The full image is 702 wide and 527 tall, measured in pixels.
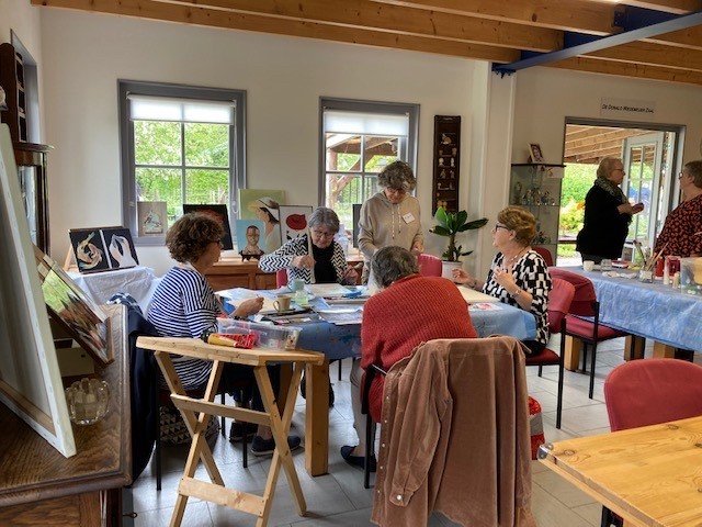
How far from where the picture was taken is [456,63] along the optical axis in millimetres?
5820

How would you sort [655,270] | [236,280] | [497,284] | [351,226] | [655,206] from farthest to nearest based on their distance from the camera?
1. [655,206]
2. [351,226]
3. [236,280]
4. [655,270]
5. [497,284]

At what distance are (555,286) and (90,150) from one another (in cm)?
390

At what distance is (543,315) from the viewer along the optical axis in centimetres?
300

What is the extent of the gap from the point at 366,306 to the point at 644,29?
147 inches

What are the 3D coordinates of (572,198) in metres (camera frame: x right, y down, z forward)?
(4.21, -1.24, 10.53)

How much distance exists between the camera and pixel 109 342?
5.36 ft

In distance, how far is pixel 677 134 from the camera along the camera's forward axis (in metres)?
7.10

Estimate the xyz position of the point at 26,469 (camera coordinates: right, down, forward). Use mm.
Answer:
(-523, 332, 893)

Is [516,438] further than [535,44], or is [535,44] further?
[535,44]

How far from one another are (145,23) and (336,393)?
3.53 meters

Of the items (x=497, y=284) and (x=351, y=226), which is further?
(x=351, y=226)

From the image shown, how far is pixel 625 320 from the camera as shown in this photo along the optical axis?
12.3 feet

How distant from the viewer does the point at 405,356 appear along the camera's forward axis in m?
2.03

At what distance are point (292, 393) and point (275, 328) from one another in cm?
37

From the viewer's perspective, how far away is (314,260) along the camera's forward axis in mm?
3488

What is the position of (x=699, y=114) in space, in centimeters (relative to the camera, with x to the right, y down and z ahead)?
(446, -190, 709)

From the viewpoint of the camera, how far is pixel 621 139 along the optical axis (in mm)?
8188

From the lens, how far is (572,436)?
308 centimetres

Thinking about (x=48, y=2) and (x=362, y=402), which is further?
(x=48, y=2)

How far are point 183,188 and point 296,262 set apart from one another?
2.37m

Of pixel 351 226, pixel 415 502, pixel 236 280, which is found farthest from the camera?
pixel 351 226

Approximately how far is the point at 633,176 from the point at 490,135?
3265 mm
